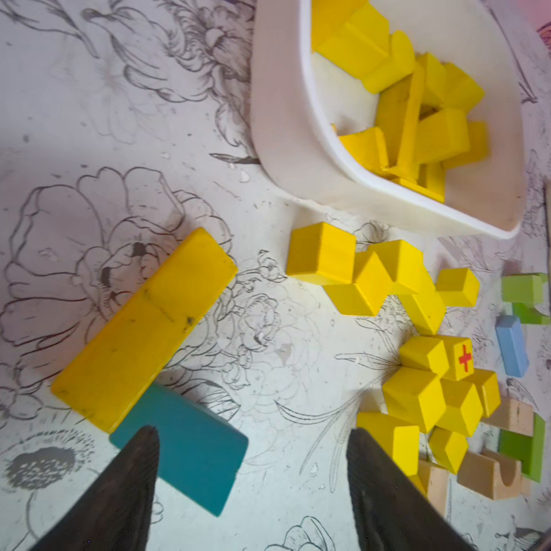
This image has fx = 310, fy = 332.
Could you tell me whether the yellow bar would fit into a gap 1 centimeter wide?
No.
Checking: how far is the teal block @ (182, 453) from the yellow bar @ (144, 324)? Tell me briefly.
Roughly 5.5 centimeters in a straight line.
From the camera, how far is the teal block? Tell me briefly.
About 13.4 centimeters.
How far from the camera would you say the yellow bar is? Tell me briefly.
Approximately 13.8 centimeters.
